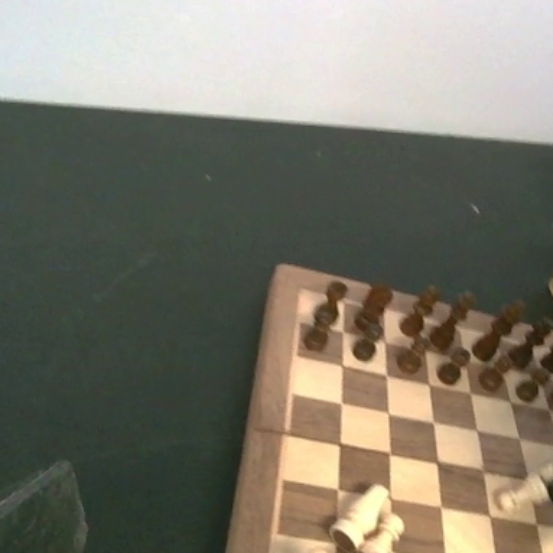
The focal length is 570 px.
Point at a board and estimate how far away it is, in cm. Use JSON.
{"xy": [340, 423], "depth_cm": 33.7}
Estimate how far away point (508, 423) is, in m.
0.378
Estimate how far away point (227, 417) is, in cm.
34.7
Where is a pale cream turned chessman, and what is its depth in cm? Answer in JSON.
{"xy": [353, 527], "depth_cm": 28.1}
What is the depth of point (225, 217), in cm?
47.5
